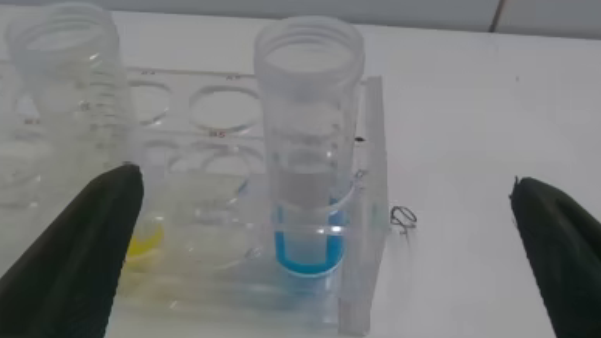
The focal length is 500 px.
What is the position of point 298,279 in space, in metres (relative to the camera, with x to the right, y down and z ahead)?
(-0.001, 0.050, 0.224)

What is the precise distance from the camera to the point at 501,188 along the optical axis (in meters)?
0.276

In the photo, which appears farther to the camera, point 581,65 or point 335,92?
point 581,65

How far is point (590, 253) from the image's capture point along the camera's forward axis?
0.094 meters

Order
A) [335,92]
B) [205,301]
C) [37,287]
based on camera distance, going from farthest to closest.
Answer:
[205,301], [335,92], [37,287]

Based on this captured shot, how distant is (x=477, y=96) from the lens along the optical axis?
335 mm

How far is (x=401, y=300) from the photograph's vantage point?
0.224 m

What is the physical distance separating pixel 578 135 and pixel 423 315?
16.8 cm

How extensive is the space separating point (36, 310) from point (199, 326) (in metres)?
0.142

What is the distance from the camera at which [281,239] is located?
0.184 m

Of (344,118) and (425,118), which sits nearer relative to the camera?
(344,118)

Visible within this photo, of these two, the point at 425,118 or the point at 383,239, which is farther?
the point at 425,118

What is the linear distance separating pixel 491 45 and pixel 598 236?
1.022 ft

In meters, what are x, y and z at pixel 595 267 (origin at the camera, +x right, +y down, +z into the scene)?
(0.053, 0.018, 0.091)

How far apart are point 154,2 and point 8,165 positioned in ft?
0.614

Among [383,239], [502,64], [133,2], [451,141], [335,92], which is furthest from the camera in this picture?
[133,2]

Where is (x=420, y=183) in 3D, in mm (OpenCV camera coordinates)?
(65, 8, 276)

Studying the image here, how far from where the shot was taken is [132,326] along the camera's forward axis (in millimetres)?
210

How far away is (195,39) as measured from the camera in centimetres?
37.5

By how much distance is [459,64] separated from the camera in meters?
0.362

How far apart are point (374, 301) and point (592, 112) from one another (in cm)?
20.7

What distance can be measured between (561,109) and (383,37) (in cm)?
13.2

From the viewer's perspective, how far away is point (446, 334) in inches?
8.36
